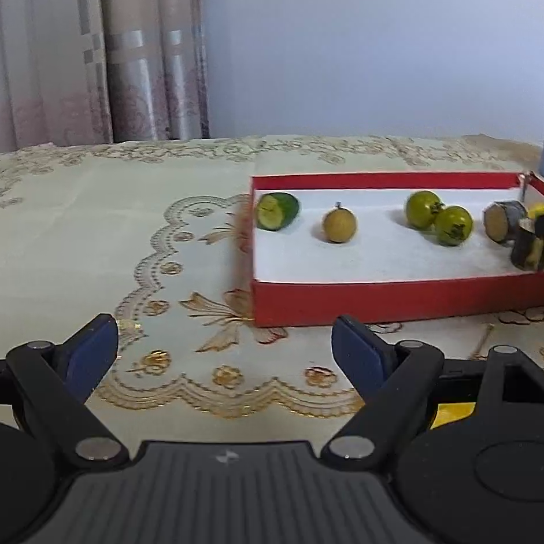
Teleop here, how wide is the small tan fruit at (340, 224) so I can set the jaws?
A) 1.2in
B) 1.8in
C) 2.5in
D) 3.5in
A)
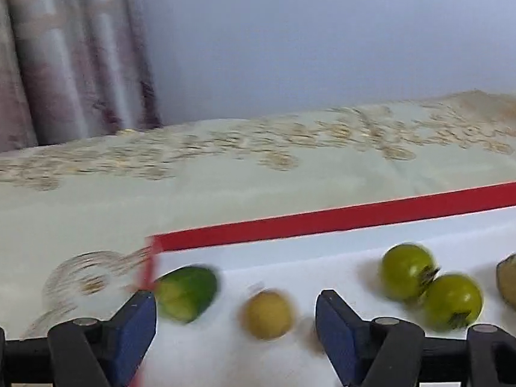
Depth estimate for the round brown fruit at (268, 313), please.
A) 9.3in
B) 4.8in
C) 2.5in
A)
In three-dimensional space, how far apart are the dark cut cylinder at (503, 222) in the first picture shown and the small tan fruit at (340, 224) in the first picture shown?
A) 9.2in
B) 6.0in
B)
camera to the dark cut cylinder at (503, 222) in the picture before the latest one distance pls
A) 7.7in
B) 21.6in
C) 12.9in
C)
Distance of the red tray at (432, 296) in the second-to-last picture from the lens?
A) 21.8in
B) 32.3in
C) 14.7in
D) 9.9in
D)
